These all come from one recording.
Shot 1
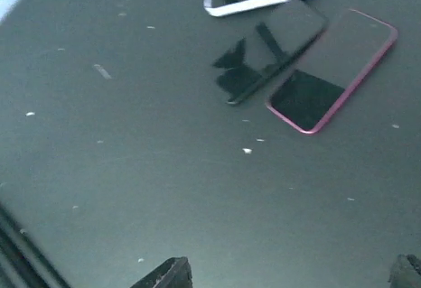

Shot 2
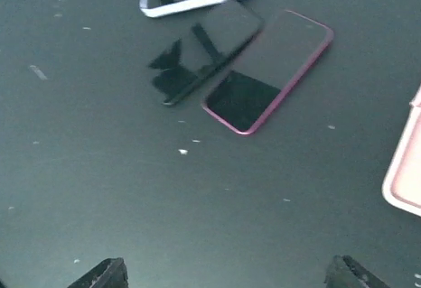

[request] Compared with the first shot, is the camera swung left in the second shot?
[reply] no
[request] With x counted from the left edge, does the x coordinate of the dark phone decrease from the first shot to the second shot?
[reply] yes
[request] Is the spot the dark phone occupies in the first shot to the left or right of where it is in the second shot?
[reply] right
